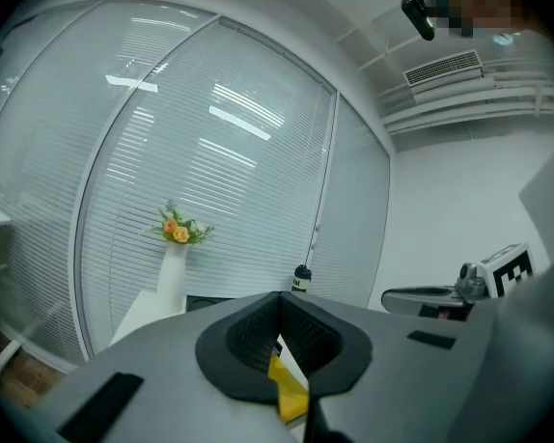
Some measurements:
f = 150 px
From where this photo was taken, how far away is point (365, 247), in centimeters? 115.5 cm
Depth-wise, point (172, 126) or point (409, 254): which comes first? point (172, 126)
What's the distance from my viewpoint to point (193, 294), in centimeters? 52.4 cm
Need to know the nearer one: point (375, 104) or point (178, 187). point (178, 187)
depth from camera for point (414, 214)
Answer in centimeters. 123.0 cm
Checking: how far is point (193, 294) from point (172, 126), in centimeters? 69.6 cm
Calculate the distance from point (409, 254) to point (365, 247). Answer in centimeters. 58.1 cm
